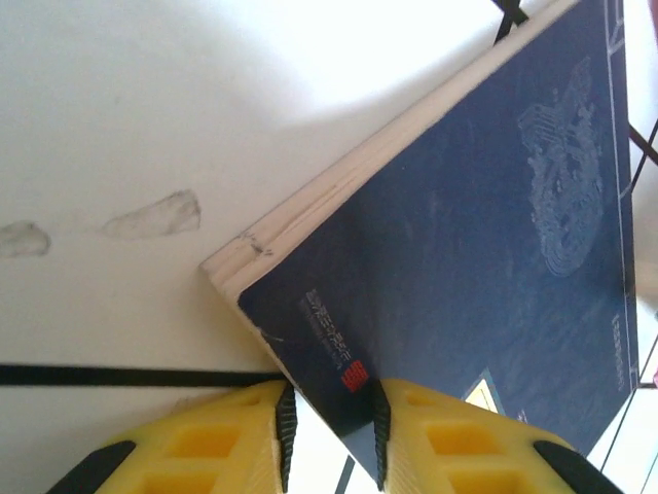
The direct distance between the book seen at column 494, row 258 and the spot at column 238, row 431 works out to 76 millimetres.
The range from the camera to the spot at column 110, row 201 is 64 millimetres.
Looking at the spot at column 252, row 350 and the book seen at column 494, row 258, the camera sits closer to the spot at column 252, row 350.
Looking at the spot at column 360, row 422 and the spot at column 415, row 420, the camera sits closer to the spot at column 415, row 420.
